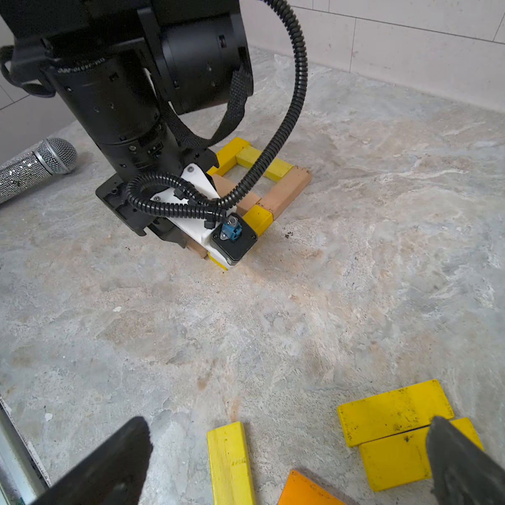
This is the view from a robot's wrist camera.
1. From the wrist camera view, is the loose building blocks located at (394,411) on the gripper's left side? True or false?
false
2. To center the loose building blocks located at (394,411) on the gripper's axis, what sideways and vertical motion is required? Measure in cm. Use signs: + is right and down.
[9, 12]
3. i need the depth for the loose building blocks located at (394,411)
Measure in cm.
24
